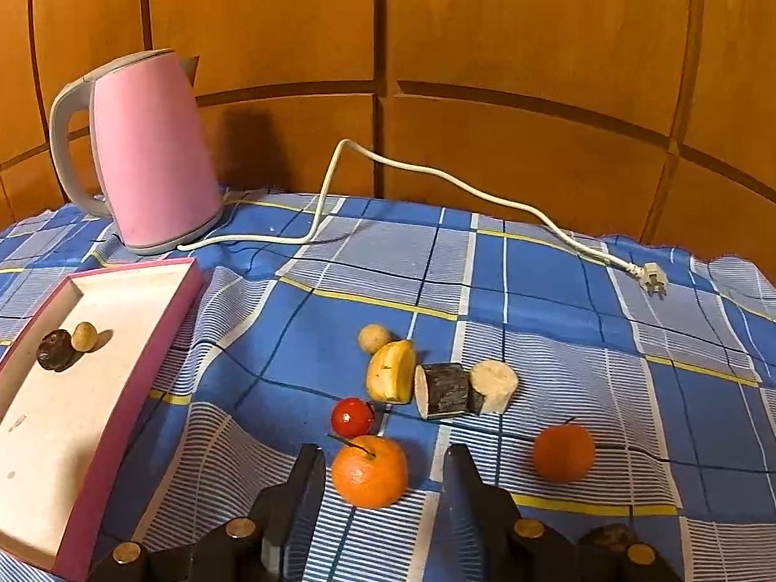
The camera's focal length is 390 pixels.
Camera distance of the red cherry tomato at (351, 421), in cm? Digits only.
22.6
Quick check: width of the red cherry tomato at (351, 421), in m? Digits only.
0.024
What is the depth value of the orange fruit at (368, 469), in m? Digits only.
0.188
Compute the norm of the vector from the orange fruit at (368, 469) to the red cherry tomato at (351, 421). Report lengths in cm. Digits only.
4.4
